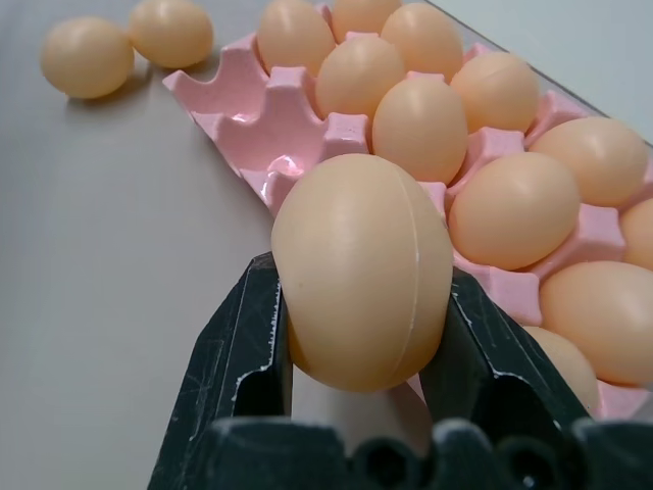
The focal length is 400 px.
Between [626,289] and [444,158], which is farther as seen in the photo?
[444,158]

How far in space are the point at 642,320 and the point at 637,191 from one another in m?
0.059

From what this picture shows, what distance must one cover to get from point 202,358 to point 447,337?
42mm

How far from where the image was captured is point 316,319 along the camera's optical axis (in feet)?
0.228

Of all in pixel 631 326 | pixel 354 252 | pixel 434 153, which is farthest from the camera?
pixel 434 153

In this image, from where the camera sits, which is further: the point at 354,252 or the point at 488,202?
the point at 488,202

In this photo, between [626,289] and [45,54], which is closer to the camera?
[626,289]

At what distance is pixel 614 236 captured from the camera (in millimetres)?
144

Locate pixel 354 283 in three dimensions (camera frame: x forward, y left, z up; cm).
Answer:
(6.8, -0.6, -0.7)

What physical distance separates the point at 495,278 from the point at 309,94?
121 millimetres

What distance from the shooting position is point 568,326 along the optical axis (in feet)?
0.424

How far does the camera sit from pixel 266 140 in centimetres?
19.9

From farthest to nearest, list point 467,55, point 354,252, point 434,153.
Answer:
1. point 467,55
2. point 434,153
3. point 354,252

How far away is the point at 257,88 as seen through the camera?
0.222 meters

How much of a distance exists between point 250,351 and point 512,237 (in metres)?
0.116

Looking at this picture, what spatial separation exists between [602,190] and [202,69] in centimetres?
22.4

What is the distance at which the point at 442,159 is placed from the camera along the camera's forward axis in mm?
163

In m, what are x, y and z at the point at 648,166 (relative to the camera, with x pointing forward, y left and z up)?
(0.158, -0.131, 0.030)

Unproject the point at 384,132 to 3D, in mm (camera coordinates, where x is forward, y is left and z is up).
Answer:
(167, -27, 46)

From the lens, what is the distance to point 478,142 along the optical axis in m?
0.169

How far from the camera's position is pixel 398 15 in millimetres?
201

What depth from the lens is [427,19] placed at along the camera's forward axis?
7.83 inches

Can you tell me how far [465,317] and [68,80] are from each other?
0.794 ft
